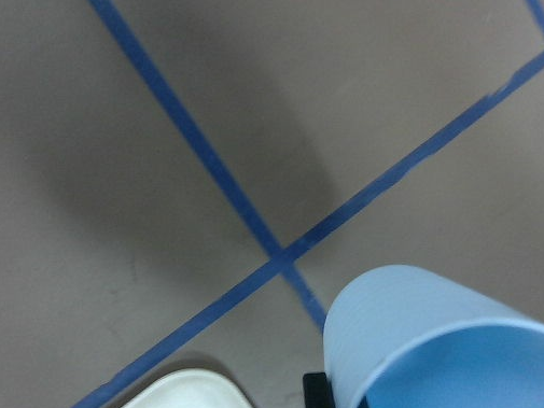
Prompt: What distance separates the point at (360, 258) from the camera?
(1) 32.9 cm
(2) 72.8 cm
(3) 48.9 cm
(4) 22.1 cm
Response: 1

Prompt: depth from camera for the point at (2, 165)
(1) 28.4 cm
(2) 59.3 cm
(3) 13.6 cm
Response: 1

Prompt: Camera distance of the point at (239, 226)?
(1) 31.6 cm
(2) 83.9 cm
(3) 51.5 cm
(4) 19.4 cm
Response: 1

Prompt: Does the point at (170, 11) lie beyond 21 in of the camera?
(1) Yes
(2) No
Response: 2

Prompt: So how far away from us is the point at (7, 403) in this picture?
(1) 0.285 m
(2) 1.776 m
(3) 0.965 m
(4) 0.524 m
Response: 1

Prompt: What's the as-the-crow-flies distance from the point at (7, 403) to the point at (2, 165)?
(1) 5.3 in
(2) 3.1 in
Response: 1

